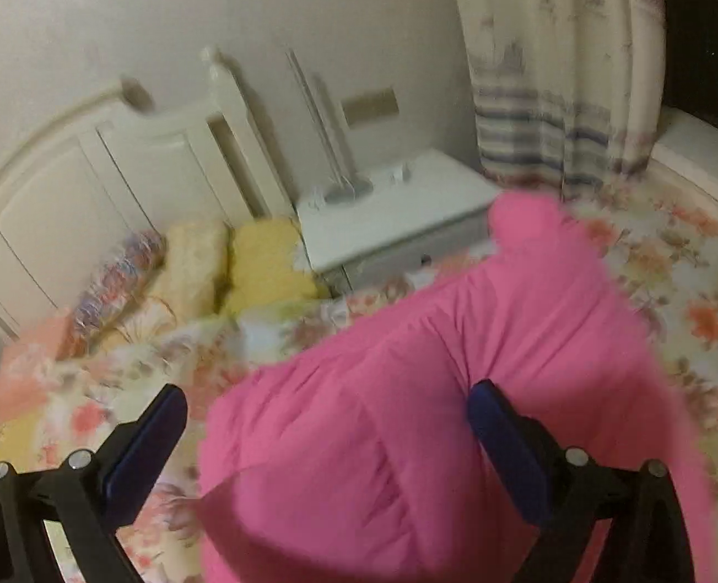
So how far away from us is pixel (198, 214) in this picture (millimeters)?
973mm.
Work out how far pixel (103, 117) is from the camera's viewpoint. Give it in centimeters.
68.4cm or so.
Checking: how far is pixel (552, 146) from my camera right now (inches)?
28.7in, roughly.
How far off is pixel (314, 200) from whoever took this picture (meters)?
I'd say 1.019m.
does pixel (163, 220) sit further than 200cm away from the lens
no
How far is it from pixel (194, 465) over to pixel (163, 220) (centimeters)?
About 90.8cm.
